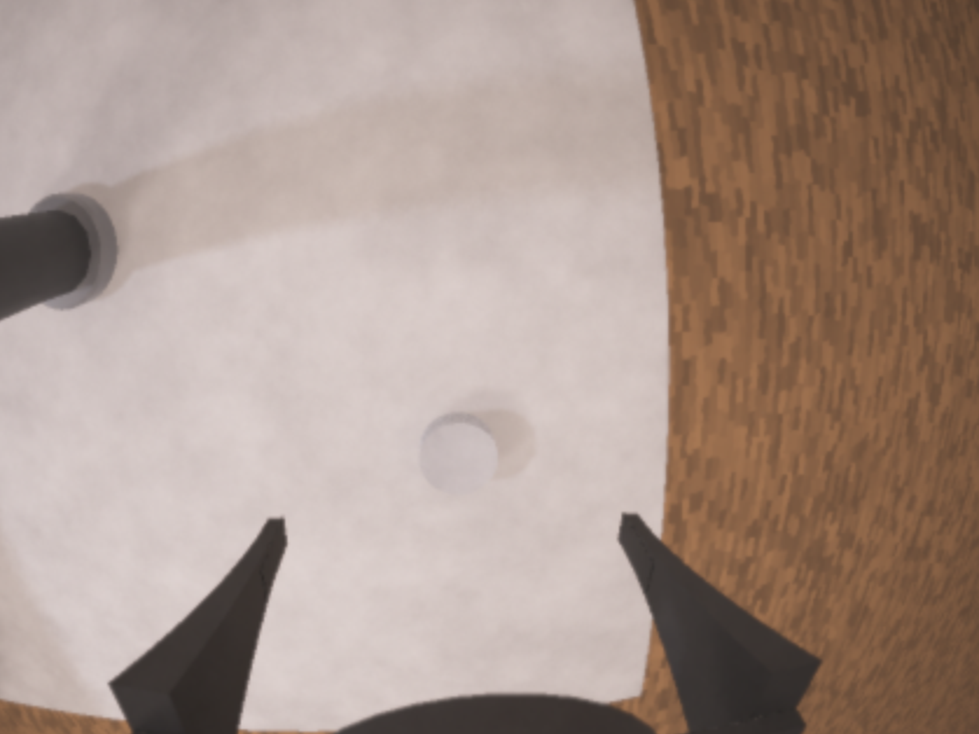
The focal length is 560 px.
Seen from the camera, the cap lies at a depth of 39.9 centimetres.
Measured sideways from the fingers, the position of the cap is 1.6 centimetres to the right.
The side-to-side move that centers the gripper on the point at column 17, row 414 is 37.5 centimetres to the left.
